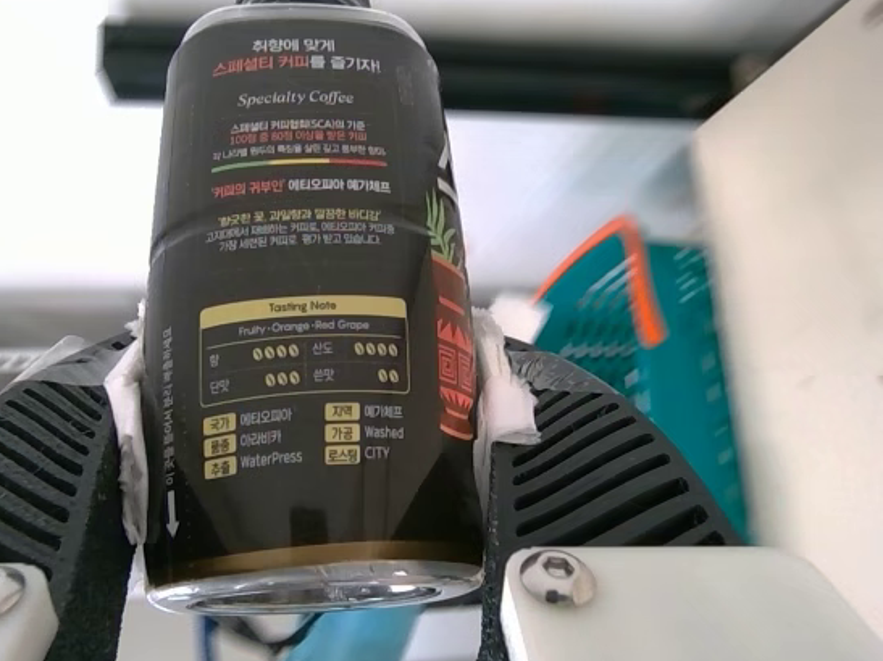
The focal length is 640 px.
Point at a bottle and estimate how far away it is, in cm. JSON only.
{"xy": [310, 386], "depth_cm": 9.0}
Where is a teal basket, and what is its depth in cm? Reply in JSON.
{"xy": [622, 334], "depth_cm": 65.8}
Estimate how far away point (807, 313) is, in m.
0.40
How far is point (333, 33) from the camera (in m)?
0.11
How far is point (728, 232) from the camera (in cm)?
47.3
